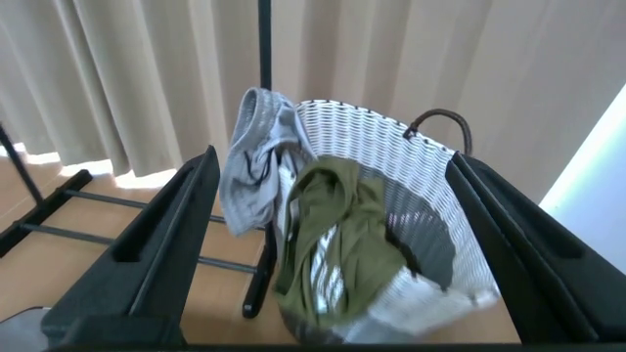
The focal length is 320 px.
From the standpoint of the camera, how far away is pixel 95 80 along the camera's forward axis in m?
0.90

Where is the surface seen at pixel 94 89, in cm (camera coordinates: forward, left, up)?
(90.9, 62.9, 25.0)

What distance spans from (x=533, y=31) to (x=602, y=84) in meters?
0.20

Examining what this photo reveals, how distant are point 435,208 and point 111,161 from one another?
3.308 feet

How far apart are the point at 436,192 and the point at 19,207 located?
1151 millimetres

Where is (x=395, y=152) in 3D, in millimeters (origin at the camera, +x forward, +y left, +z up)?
(674, -177, 50)

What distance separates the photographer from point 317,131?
759 millimetres

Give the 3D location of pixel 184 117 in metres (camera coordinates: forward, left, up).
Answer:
(0.928, 0.373, 0.170)

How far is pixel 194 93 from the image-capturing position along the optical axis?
0.88 m

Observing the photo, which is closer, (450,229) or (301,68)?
(450,229)

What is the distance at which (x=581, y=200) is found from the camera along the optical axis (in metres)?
0.76

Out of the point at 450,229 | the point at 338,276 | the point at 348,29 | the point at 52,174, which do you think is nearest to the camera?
the point at 338,276

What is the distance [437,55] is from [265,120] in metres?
0.54

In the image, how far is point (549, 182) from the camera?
2.874 feet

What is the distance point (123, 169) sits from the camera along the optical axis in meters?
1.07

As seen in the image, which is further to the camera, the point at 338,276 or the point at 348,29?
the point at 348,29

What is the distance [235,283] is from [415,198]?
1.550ft

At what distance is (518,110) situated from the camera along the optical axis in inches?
33.96

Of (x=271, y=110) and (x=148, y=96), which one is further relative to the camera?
(x=148, y=96)

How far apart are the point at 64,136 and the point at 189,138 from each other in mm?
407

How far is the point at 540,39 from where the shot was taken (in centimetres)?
74.4

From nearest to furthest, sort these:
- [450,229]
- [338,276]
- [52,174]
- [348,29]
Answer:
1. [338,276]
2. [450,229]
3. [348,29]
4. [52,174]

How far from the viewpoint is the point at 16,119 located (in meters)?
0.98
